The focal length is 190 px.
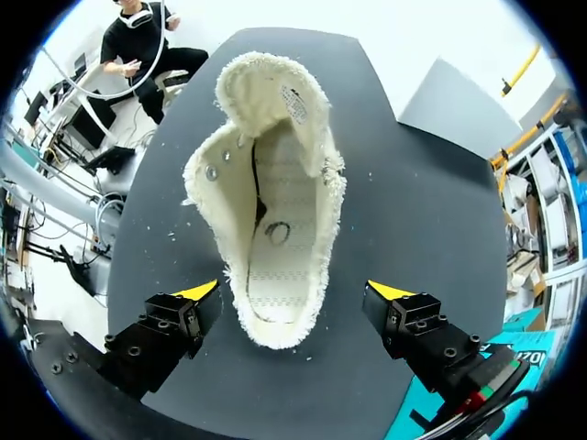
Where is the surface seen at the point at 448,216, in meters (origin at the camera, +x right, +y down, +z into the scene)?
(0.223, 0.000, 0.212)

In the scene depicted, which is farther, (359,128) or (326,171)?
(359,128)

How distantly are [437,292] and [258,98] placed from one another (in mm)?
277

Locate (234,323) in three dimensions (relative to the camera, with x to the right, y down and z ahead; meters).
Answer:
(-0.058, 0.104, 0.163)

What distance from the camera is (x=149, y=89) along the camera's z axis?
0.700 m

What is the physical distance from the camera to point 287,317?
158 millimetres

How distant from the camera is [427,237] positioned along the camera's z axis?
201mm

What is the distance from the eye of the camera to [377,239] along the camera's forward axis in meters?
0.197

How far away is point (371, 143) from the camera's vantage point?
23.5 cm

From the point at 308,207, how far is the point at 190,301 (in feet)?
0.479

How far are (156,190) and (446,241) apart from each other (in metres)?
0.386

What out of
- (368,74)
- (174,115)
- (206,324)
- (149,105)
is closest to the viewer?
(206,324)

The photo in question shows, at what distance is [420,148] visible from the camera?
243 millimetres

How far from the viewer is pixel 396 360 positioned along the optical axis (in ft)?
0.505

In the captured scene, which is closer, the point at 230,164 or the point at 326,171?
the point at 326,171

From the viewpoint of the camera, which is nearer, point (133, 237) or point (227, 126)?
point (227, 126)

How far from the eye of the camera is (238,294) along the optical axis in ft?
0.420

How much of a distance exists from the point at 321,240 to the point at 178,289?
16.0 cm

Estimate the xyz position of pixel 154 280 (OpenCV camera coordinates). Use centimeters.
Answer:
(-15.5, 7.1, 16.8)

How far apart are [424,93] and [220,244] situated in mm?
312

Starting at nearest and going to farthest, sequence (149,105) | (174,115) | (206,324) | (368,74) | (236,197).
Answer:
(206,324), (236,197), (174,115), (368,74), (149,105)

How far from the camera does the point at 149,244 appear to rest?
0.179 meters

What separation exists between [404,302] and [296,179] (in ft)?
0.537
